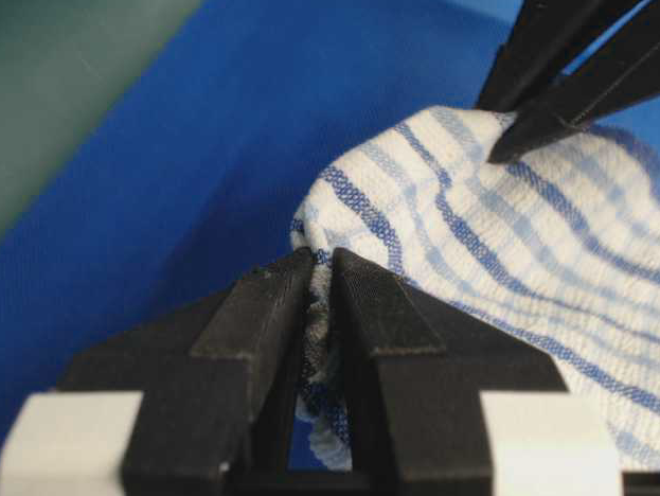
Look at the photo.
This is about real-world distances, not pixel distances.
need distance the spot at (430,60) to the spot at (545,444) 18.4 cm
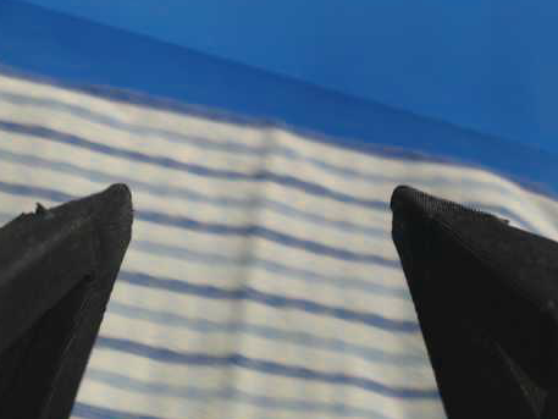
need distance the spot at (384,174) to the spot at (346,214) 2.9 cm
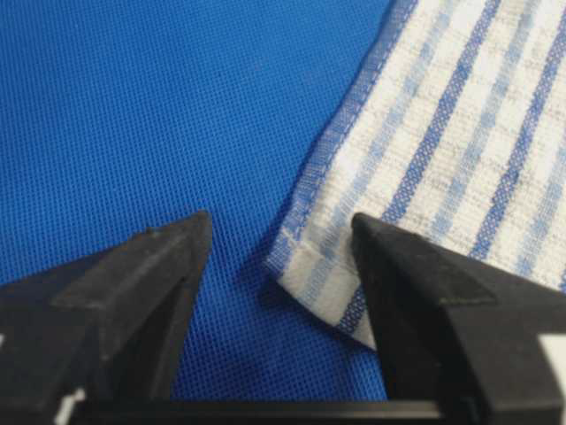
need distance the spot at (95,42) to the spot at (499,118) 13.7 cm
